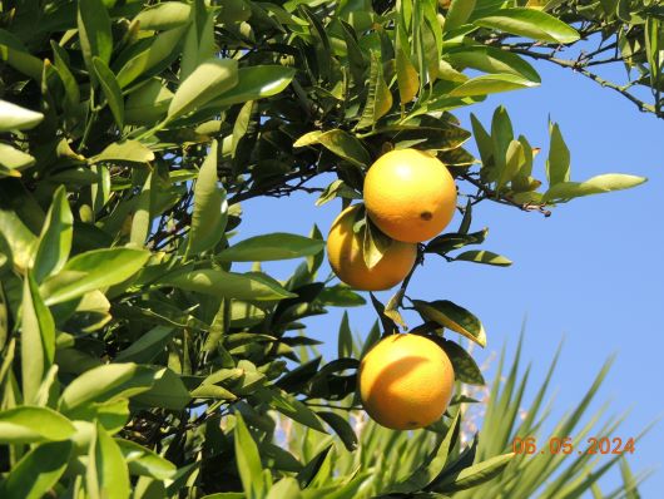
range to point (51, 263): 978 mm.
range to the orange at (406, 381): 1186 mm.
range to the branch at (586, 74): 1469 mm.
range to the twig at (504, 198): 1255 mm.
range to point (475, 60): 1187 mm.
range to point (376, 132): 1179 mm.
